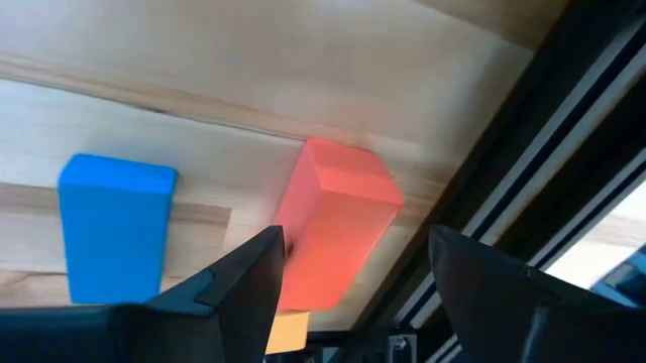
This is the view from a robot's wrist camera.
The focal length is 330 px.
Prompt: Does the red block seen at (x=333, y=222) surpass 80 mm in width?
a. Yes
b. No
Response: b

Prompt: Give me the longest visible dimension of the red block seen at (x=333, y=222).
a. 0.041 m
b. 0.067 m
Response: b

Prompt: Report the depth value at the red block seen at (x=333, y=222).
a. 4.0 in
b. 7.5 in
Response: a

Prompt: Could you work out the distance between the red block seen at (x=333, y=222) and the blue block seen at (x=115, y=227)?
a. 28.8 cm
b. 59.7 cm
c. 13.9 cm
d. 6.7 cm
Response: d

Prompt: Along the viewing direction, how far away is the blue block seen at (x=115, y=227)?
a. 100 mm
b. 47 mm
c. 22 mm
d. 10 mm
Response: a

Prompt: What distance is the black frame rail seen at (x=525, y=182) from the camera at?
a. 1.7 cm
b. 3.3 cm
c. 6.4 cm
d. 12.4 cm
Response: d

